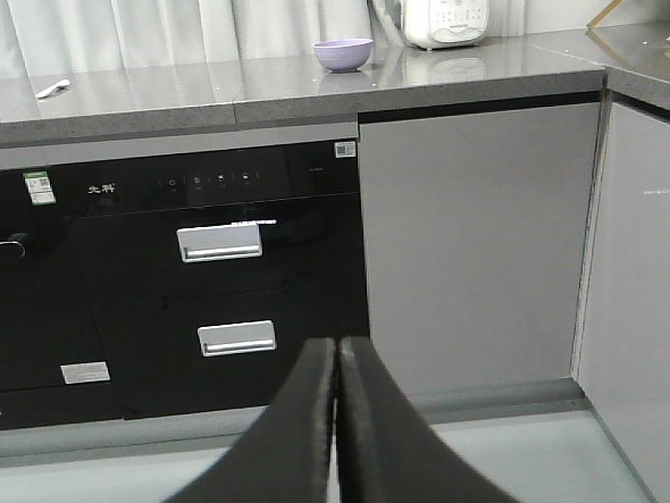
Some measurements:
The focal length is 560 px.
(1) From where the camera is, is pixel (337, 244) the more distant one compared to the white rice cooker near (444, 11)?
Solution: No
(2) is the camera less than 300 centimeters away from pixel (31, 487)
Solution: Yes
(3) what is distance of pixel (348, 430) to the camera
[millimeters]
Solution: ~94 millimeters
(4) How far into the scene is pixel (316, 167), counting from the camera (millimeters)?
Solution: ~1110 millimeters
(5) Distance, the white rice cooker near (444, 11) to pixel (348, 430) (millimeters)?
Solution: ~1447 millimeters
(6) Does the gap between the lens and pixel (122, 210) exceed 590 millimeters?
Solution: Yes
